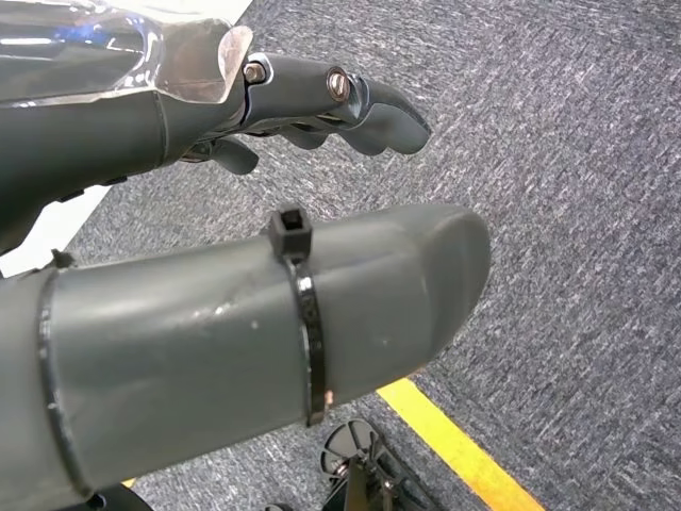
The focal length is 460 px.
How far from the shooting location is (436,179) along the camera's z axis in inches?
24.44

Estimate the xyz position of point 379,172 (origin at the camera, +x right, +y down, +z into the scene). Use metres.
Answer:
(0.054, -0.118, 0.664)

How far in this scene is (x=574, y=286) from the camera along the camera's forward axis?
1.679ft

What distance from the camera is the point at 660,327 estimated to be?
469mm

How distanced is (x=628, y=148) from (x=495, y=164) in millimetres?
139

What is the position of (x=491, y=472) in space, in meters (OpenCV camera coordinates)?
(0.159, 0.230, 0.498)

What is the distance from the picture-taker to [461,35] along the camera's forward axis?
663 mm

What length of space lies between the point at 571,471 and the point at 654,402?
4.00 inches

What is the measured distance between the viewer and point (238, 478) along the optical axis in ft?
2.05

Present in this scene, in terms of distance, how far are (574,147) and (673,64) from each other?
0.426 feet

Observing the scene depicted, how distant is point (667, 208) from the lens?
0.49 metres

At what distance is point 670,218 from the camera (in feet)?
1.61

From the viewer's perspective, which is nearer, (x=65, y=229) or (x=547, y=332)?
(x=547, y=332)

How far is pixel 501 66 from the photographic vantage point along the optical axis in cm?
62.1

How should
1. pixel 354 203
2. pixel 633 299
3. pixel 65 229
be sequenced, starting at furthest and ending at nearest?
1. pixel 65 229
2. pixel 354 203
3. pixel 633 299

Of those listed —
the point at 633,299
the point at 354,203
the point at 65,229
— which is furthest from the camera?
the point at 65,229

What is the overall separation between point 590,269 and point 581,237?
0.122ft

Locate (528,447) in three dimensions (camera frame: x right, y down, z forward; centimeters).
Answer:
(19.4, 19.9, 48.9)

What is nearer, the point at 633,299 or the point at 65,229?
the point at 633,299

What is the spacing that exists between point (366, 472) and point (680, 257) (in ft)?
1.29

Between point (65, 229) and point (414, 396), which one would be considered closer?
point (414, 396)

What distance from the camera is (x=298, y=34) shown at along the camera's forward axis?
821 mm

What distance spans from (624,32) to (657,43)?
3.9 centimetres
